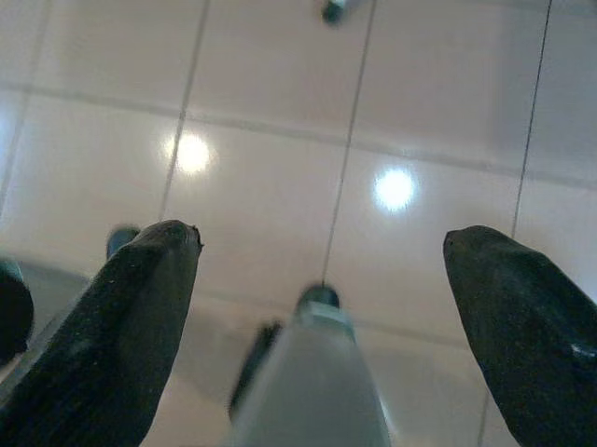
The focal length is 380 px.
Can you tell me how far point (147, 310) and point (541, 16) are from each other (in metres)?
0.765

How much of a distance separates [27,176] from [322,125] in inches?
19.83

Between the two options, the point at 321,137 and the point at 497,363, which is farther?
the point at 321,137

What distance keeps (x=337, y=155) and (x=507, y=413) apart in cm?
55.3

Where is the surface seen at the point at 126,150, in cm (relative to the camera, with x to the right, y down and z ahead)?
(-28.8, -11.4, 62.9)

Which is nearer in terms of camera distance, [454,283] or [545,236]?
[454,283]

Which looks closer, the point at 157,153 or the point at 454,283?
the point at 454,283

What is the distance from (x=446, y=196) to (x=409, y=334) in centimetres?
22.5

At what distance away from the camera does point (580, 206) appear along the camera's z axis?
1.924ft

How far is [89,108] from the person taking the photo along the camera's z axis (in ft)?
2.086

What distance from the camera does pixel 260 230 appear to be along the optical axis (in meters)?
0.610

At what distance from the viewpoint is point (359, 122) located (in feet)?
1.999

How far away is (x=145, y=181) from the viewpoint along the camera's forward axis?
2.047 ft

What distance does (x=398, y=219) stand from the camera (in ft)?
1.964

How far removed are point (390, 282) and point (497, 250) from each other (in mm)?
533

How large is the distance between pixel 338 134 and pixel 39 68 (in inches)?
20.58

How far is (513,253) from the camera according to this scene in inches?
2.95

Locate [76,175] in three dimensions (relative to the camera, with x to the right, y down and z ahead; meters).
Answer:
(-0.374, -0.072, 0.630)

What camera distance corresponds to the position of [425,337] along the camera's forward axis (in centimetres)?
58.1

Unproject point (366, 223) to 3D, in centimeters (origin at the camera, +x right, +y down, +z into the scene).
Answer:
(10.6, 0.7, 60.1)

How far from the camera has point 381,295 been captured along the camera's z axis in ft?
1.944
